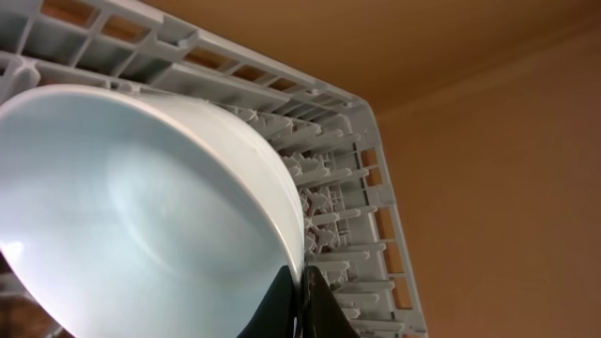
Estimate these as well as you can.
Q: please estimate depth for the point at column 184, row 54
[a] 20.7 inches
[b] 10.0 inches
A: [b] 10.0 inches
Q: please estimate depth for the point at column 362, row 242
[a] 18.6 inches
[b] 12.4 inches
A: [a] 18.6 inches
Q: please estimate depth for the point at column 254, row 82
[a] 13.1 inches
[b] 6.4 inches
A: [a] 13.1 inches
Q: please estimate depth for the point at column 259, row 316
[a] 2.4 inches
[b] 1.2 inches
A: [a] 2.4 inches
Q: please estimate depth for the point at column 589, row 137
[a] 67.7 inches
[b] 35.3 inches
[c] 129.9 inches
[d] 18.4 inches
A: [d] 18.4 inches
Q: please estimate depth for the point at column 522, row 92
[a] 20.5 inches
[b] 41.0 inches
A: [a] 20.5 inches
